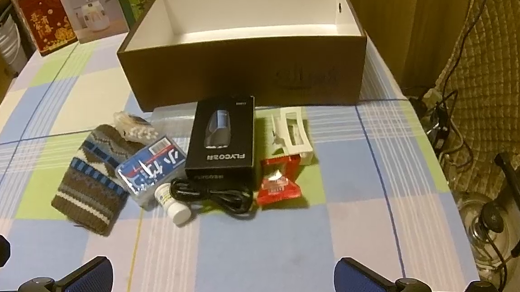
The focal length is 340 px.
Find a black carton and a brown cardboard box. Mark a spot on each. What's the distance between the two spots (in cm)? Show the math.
Black carton: pixel (220, 150), depth: about 39.6 cm
Brown cardboard box: pixel (275, 38), depth: about 39.5 cm
Difference in the image plane: about 15.8 cm
Depth difference = 39.6 - 39.5 = 0.1 cm
Total distance = sqrt(difference in the image plane^2 + depth difference^2) = sqrt(15.8^2 + 0.1^2) = 15.8 cm
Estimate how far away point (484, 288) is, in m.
0.068
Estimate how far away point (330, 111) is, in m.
0.469
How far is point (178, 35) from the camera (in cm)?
66.2
